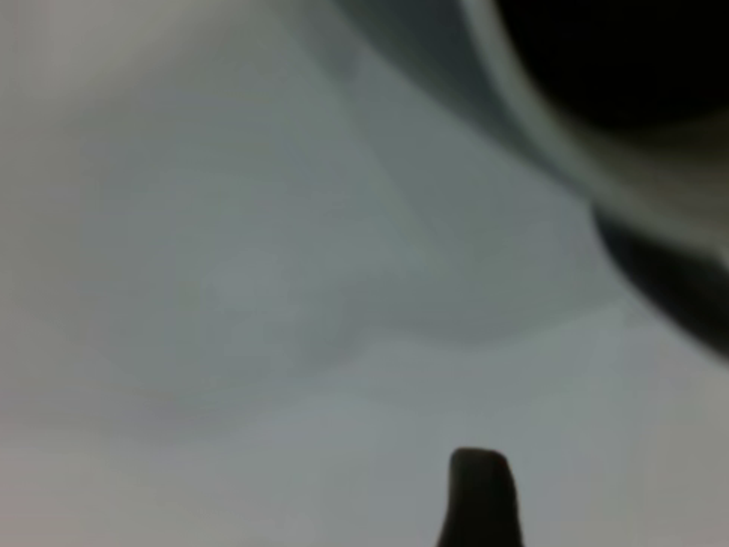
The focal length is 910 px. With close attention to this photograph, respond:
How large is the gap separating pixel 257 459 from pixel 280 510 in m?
0.018

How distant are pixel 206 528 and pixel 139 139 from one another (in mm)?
103

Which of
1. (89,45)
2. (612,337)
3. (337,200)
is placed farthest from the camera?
(612,337)

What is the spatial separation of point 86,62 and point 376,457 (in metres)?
0.118

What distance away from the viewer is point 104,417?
20.7 centimetres

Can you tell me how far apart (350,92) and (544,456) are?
115mm

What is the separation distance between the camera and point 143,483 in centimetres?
21.8

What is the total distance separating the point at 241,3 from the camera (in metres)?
0.171

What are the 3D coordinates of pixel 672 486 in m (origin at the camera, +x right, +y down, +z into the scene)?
(0.086, 0.060, 0.259)

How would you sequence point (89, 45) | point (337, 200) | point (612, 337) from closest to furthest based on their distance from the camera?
1. point (89, 45)
2. point (337, 200)
3. point (612, 337)

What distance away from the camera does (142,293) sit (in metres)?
0.195

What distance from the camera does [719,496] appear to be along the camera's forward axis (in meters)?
0.265

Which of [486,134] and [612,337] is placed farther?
[612,337]

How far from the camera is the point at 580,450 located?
24.5cm

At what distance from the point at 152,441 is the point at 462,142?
3.88 inches

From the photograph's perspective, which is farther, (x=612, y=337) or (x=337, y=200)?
(x=612, y=337)

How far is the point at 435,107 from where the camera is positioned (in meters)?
0.189

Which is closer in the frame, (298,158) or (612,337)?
(298,158)

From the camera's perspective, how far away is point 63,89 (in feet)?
0.561

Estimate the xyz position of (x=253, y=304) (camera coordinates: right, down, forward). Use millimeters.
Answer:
(-25, 7, 202)

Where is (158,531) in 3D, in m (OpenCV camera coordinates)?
(-0.050, 0.063, 0.225)

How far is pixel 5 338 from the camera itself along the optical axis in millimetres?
192
